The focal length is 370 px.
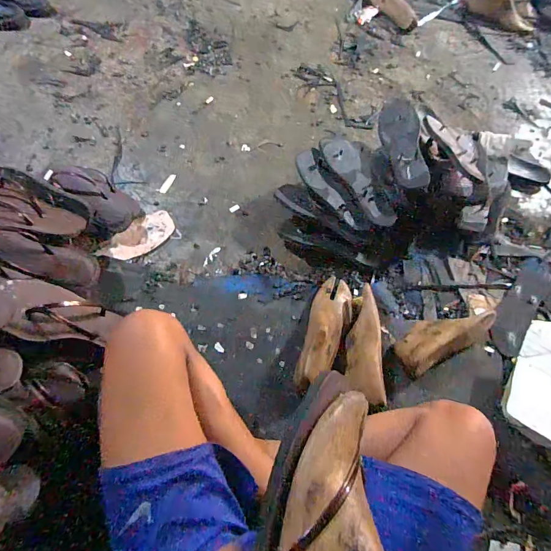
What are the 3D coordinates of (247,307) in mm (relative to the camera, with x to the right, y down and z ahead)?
(-58, 66, 775)

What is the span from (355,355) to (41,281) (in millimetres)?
556

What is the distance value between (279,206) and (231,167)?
194mm

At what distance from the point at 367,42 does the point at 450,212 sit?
0.747m

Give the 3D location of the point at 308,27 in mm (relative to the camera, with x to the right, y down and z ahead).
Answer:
(115, -853, 1220)

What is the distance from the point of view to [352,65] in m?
1.143

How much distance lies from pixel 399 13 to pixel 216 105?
71.8cm

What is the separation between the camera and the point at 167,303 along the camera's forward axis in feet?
2.494

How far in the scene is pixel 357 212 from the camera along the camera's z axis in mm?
793

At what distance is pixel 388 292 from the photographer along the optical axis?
807 mm

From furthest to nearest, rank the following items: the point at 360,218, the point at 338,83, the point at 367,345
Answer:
the point at 338,83
the point at 360,218
the point at 367,345

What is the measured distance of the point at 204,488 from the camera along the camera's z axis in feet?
1.571

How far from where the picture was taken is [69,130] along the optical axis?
973 millimetres

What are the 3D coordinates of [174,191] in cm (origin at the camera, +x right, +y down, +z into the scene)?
(-24.4, -20.7, 89.3)

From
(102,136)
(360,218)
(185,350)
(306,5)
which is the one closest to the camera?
(185,350)

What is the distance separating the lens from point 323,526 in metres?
0.282

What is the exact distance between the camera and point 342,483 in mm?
300

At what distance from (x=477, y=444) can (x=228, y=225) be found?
63.5 cm

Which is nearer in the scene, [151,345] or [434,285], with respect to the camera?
[151,345]

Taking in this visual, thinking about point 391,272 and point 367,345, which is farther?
point 391,272

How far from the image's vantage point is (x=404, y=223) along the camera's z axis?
0.813 metres

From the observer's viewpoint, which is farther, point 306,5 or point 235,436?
point 306,5

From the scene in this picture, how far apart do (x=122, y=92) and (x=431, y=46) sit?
3.275 ft
